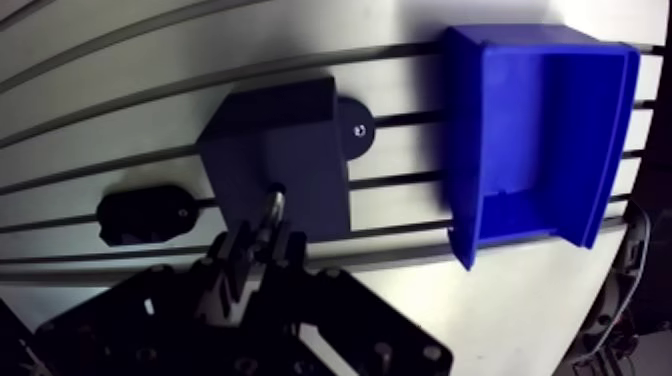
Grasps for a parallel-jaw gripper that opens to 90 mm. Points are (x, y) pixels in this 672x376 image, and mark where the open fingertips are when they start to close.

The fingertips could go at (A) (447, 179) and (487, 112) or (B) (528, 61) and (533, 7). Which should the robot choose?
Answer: B

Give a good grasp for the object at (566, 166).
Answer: [[426, 149], [504, 146]]

